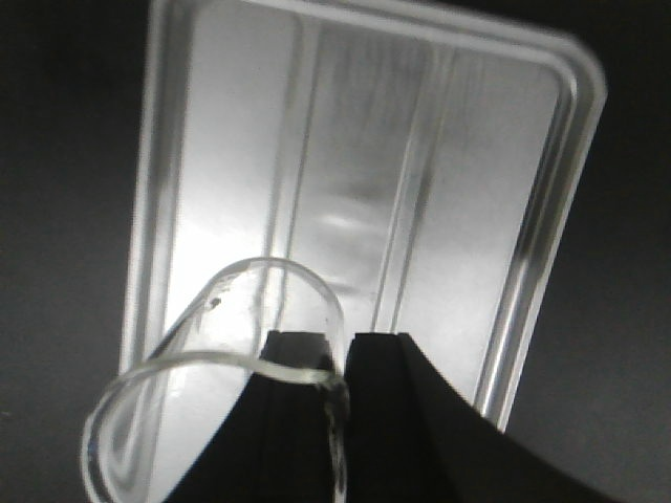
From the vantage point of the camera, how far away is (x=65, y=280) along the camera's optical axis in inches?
8.10

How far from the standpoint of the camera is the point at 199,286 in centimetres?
19.5

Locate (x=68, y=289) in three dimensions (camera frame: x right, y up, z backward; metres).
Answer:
(-0.104, -0.022, -0.207)

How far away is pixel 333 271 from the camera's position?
19.0 cm

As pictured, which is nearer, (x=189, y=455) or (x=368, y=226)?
(x=368, y=226)

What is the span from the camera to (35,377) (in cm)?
21.5

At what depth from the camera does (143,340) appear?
20.2cm

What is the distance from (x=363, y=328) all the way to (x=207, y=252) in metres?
0.06

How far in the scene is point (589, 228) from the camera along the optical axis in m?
0.18

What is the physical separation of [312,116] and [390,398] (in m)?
0.11

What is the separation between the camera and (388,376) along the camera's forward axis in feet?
0.31

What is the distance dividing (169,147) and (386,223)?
8.2cm

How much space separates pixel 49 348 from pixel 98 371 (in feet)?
0.07

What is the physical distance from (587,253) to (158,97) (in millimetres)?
162

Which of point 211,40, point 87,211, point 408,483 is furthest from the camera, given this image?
point 87,211

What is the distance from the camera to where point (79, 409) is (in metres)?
0.22

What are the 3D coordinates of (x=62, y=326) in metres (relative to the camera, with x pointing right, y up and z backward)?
(-0.108, -0.037, -0.210)

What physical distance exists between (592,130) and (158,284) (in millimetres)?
163

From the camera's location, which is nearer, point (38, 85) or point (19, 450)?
point (38, 85)

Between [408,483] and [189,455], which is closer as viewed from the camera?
[408,483]

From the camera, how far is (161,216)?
0.19 m

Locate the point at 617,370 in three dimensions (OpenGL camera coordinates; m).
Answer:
(0.105, -0.051, -0.194)

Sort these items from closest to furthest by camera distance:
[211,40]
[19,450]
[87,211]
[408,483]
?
[408,483], [211,40], [87,211], [19,450]
